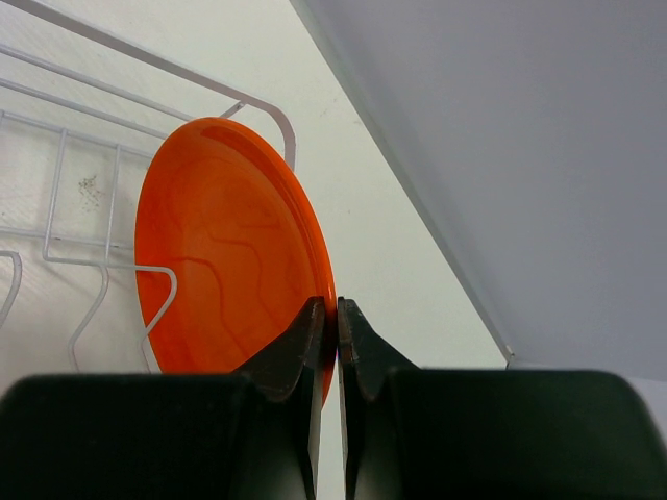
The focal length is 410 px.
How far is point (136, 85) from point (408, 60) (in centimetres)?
26.2

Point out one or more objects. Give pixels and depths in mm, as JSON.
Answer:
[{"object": "plain orange-red round plate", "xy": [228, 259], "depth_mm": 167}]

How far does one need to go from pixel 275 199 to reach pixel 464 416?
119 millimetres

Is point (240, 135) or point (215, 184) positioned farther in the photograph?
point (215, 184)

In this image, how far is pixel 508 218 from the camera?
50.6cm

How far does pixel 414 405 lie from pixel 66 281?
0.895ft

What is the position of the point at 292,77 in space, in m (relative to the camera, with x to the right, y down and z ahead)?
(-0.035, -0.160, 0.383)

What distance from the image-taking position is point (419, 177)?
1.705 ft

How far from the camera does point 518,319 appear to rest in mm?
652

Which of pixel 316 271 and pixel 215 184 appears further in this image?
pixel 215 184

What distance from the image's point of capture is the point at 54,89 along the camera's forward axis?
249mm

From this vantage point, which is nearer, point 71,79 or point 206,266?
point 206,266

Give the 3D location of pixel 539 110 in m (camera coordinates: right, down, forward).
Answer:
(0.198, -0.130, 0.385)

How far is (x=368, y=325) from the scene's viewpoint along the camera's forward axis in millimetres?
111

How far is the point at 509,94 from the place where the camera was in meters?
0.387

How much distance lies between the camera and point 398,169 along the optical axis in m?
0.496

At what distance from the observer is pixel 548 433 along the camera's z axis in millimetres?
31
